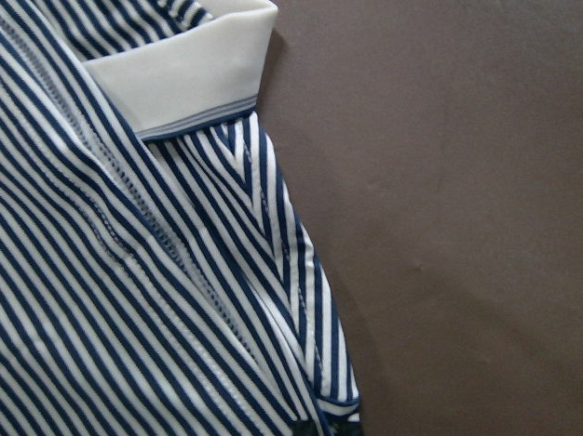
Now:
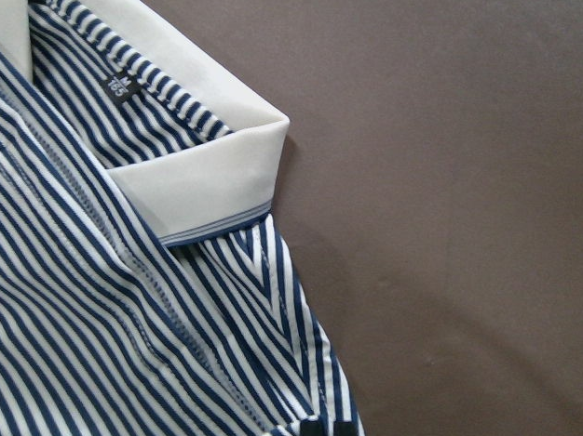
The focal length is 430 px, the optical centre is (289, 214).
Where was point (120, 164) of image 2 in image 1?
[95, 57]
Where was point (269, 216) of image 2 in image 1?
[254, 113]
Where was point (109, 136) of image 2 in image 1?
[84, 28]
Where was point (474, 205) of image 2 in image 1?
[472, 106]
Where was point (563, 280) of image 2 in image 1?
[563, 184]
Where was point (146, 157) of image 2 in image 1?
[123, 50]
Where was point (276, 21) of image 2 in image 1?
out of view
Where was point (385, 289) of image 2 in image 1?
[373, 192]
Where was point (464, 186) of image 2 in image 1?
[462, 86]
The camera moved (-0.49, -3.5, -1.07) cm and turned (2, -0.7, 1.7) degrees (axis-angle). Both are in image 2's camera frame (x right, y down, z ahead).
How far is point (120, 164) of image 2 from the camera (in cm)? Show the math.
In image 1: (95, 57)
Lens distortion: small
Corrected for the turn = (95, 57) rotated by (-2, 0.7, -1.7) degrees = (99, 80)
Disparity in y = 80 - 164 = -84 px
Pixels from centre = 80 - 214 = -134 px
Depth = (focal length × move down - pixels from centre × move ahead) / disparity = (430 × (-3.5) - (-134) × (-1.07)) / (-84) = (-1505 - 143.38) / (-84) = -1648.38 / (-84) = 19.6 cm
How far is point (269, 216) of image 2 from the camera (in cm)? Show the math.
In image 1: (254, 113)
Lens distortion: small
Corrected for the turn = (254, 113) rotated by (-2, 0.7, -1.7) degrees = (257, 130)
Disparity in y = 130 - 216 = -86 px
Pixels from centre = 130 - 214 = -84 px
Depth = (focal length × move down - pixels from centre × move ahead) / disparity = (430 × (-3.5) - (-84) × (-1.07)) / (-86) = (-1505 - 89.88) / (-86) = -1594.88 / (-86) = 18.5 cm
